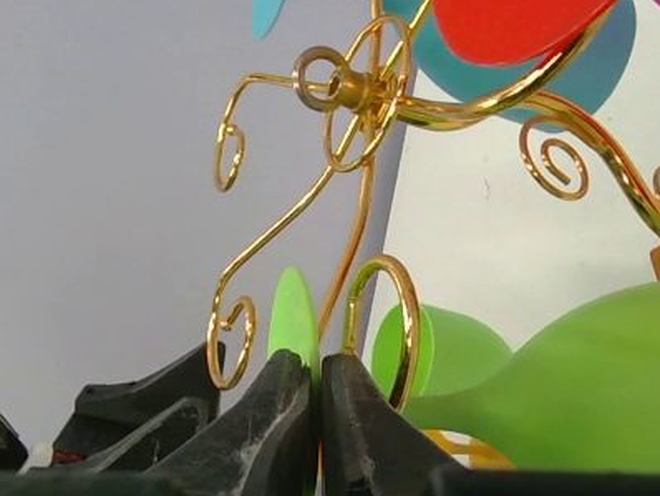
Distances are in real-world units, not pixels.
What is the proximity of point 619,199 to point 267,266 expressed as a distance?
45.2cm

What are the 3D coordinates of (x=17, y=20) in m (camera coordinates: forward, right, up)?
(0.710, -0.339, 0.246)

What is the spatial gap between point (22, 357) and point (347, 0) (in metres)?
0.602

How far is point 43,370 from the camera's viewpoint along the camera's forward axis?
73.6cm

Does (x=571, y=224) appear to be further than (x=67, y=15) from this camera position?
No

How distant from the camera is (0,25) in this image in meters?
0.703

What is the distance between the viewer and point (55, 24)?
726 millimetres

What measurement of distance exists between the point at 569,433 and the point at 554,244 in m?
0.446

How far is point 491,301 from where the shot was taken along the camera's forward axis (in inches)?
25.37

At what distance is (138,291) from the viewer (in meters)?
0.776

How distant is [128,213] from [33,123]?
0.140 m

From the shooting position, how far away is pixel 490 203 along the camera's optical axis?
68.3 centimetres

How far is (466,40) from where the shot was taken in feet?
0.437

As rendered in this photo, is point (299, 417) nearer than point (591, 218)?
Yes

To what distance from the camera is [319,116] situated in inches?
34.11

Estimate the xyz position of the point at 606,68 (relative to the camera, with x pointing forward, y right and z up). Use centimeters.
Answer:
(31.7, 13.3, 8.6)

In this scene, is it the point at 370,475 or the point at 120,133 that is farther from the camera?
the point at 120,133

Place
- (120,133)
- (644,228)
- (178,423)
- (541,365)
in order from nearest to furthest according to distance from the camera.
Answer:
1. (541,365)
2. (178,423)
3. (644,228)
4. (120,133)

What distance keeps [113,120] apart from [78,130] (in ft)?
0.133

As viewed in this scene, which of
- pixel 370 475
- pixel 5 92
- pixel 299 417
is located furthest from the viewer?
pixel 5 92

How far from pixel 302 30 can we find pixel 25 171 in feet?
1.255

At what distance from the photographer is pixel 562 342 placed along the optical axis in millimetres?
176

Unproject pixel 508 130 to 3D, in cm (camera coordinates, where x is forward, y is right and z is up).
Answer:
(68.5, 18.6, 12.2)
